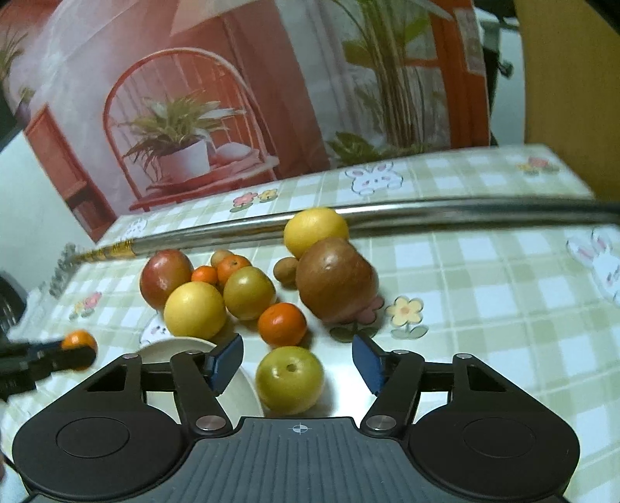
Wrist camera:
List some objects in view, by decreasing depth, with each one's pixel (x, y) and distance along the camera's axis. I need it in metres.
- white plate: [156, 331]; 0.291 m
- large brown round fruit: [168, 269]; 0.278 m
- metal pipe: [410, 215]; 0.265 m
- yellow lemon: [309, 226]; 0.254 m
- large brown round fruit: [248, 291]; 0.237 m
- yellow lemon: [197, 309]; 0.234 m
- large brown round fruit: [333, 280]; 0.198 m
- white plate: [240, 399]; 0.191 m
- green apple: [289, 380]; 0.168 m

